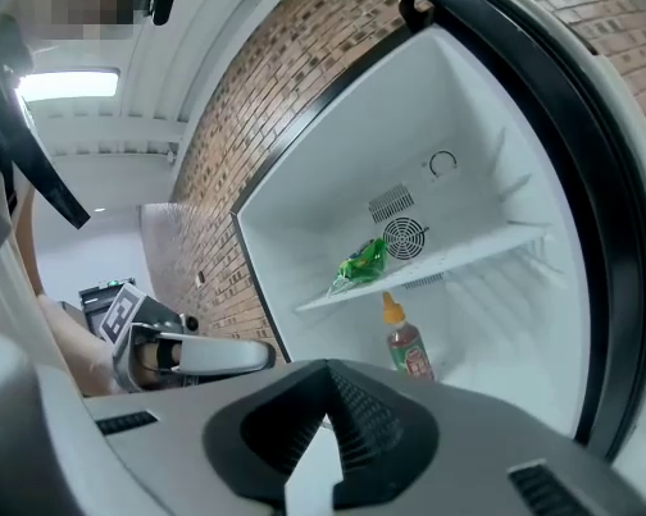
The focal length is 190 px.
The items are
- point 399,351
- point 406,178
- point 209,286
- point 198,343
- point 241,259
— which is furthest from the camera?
point 209,286

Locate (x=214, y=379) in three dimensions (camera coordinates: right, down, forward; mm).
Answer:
(-93, 103, 137)

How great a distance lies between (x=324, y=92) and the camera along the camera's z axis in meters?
0.17

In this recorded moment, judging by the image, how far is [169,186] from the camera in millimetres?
1683

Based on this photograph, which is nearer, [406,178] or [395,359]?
[395,359]

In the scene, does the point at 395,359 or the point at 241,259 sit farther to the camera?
the point at 241,259

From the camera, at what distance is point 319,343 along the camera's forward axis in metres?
0.35

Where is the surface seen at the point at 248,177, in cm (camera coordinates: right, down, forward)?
(-36.0, -38.8, 86.2)

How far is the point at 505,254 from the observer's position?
9.55 inches

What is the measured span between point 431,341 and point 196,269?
178.3 cm

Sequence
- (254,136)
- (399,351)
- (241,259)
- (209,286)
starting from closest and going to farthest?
(399,351), (254,136), (241,259), (209,286)

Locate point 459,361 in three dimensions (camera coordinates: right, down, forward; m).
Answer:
(0.253, 0.193, 0.286)

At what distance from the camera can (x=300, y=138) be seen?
0.21 m

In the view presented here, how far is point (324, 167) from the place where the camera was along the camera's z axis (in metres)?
0.27

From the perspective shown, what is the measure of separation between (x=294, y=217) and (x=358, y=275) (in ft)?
0.68

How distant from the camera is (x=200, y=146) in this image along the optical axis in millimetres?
1169

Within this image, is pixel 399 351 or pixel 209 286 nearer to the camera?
pixel 399 351

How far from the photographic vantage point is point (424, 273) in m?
0.19

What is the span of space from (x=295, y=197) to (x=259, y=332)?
3.123ft

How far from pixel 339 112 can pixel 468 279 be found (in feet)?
1.08

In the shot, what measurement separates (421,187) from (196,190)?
1.54 meters

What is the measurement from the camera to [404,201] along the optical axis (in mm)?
341

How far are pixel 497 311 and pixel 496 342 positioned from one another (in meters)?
0.06
